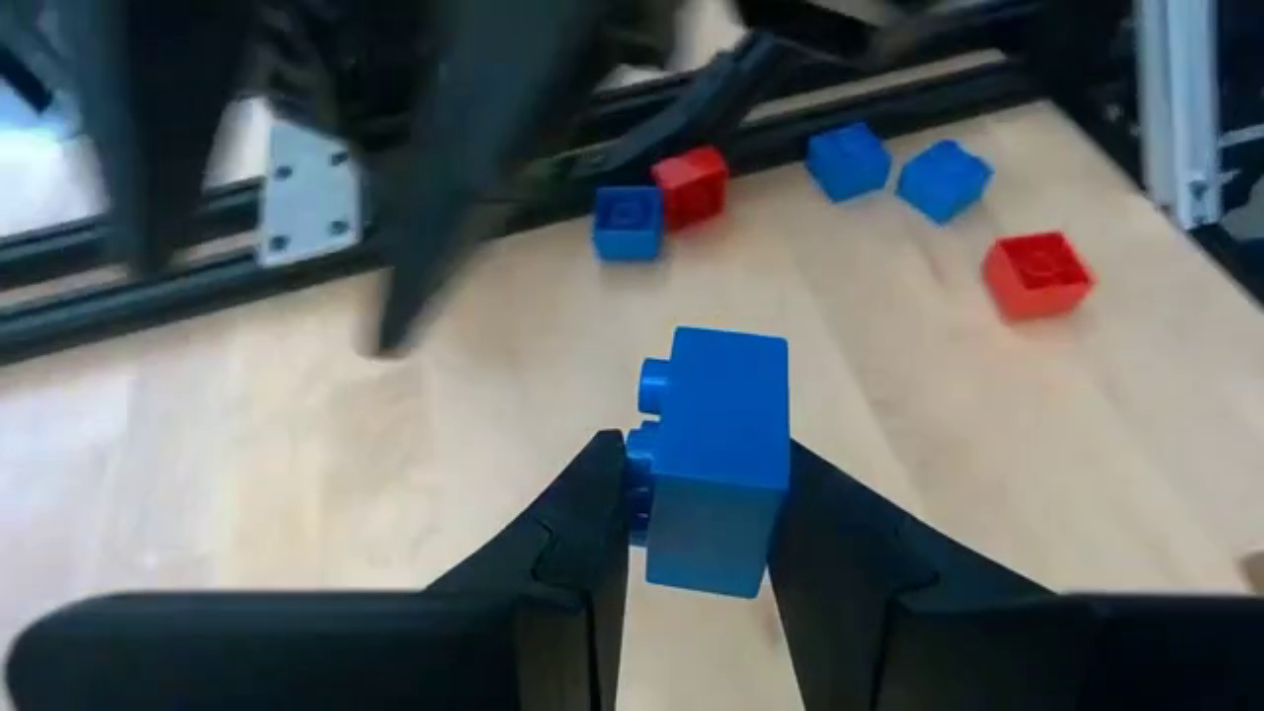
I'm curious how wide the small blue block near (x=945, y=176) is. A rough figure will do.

About 37 mm

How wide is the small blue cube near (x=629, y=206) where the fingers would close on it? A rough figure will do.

About 34 mm

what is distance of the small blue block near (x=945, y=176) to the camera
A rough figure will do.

About 311 mm

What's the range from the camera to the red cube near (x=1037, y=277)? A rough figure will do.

About 276 mm

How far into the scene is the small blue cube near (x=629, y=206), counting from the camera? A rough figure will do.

About 311 mm

